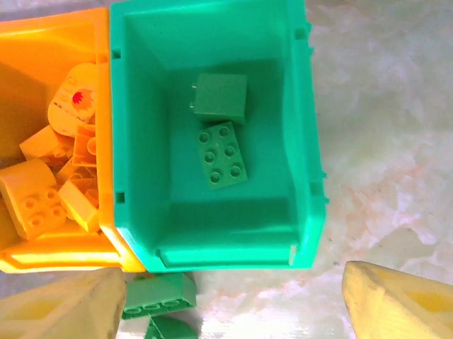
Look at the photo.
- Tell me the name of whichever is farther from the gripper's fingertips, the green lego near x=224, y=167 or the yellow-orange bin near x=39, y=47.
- The yellow-orange bin
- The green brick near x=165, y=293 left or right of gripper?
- Left
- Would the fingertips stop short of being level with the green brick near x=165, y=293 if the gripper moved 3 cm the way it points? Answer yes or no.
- Yes
